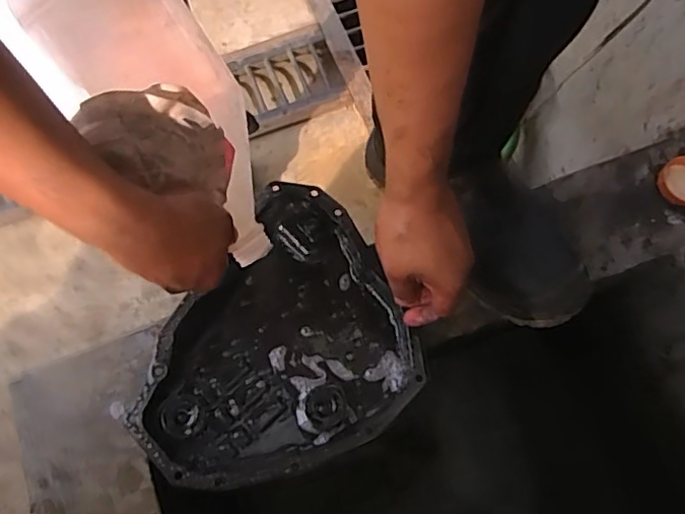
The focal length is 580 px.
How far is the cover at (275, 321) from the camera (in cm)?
58.3
